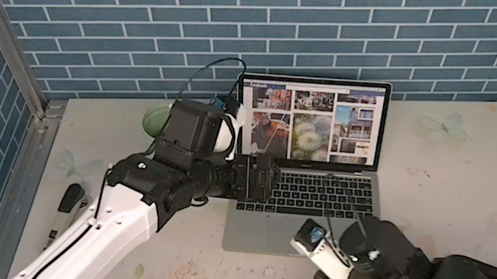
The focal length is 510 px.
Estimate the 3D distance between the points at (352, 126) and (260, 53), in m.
0.278
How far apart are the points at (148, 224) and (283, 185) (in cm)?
54.8
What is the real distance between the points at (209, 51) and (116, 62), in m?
0.218
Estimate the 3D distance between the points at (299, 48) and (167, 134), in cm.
58.4
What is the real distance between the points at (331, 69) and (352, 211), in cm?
35.1
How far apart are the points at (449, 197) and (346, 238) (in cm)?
53.9
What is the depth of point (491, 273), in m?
0.539
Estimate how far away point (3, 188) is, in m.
1.123
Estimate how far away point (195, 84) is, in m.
1.236
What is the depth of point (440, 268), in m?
0.564
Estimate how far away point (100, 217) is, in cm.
52.2
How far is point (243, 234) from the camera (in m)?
1.005
